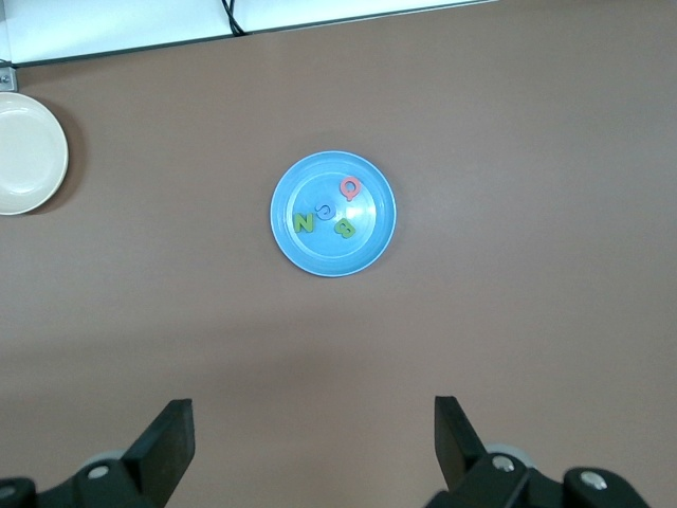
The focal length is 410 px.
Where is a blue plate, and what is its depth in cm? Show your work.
Position in the image: (332, 206)
Edges: (271, 214), (396, 214)
Size in pixels = 396 - 271 = 125 px
True size ≈ 19.7 cm
Distance from the camera = focal length * true size / size in pixels = 410 * 19.7 / 125 = 64.6 cm
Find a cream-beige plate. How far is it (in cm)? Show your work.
Position in the image: (34, 147)
Edges: (33, 100), (33, 209)
Size in pixels = 209 - 100 = 109 px
True size ≈ 18.1 cm
Distance from the camera = focal length * true size / size in pixels = 410 * 18.1 / 109 = 68.1 cm
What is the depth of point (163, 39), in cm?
67.5
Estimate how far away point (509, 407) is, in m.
0.65
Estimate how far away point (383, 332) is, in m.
0.66
